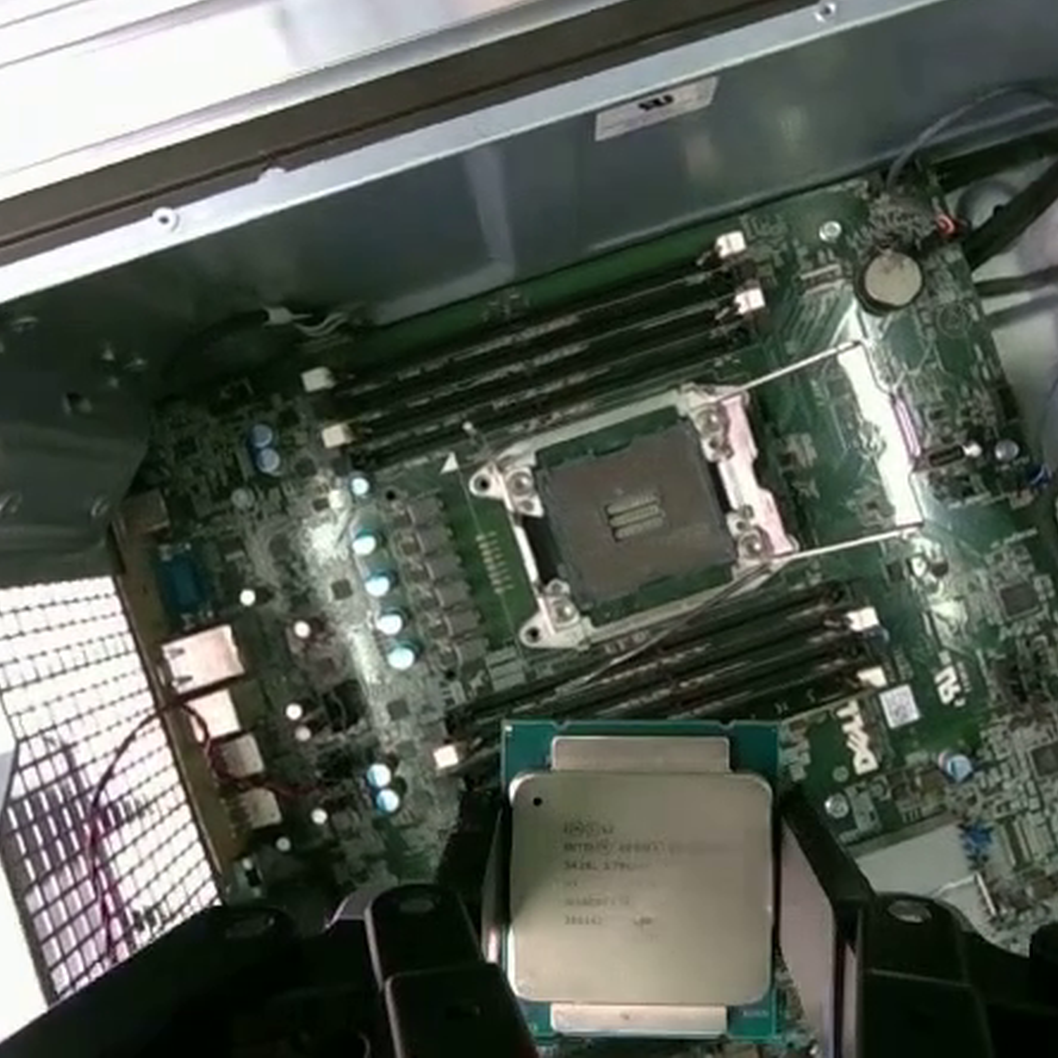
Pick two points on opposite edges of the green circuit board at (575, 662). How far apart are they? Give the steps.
Actual size ≈ 28.2 cm
Endpoints: (260, 749), (1034, 536)
Size in pixels = sqrt((1034 - 260)^2 + (749 - 536)^2) = 803 px
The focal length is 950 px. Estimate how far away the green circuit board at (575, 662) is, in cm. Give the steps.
Depth = focal length * actual size / size in pixels = 950 * 28.2 / 803 = 33.4 cm
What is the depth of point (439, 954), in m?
0.10
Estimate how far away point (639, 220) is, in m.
0.31
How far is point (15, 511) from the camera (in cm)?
22.5
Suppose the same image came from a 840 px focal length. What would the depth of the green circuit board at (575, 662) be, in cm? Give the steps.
Depth = focal length * actual size / size in pixels = 840 * 28.2 / 803 = 29.5 cm
